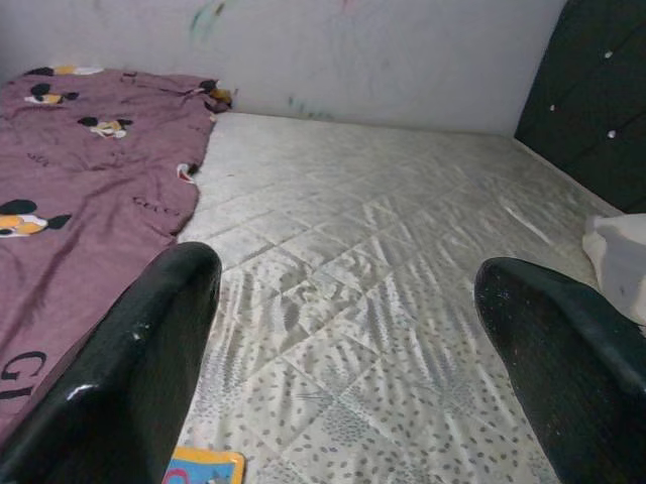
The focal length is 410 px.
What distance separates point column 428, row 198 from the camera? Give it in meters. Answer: 1.019
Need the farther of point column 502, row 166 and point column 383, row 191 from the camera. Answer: point column 502, row 166
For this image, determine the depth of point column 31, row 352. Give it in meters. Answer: 0.479
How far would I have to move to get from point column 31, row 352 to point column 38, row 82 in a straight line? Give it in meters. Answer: 1.018
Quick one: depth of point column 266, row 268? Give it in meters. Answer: 0.699
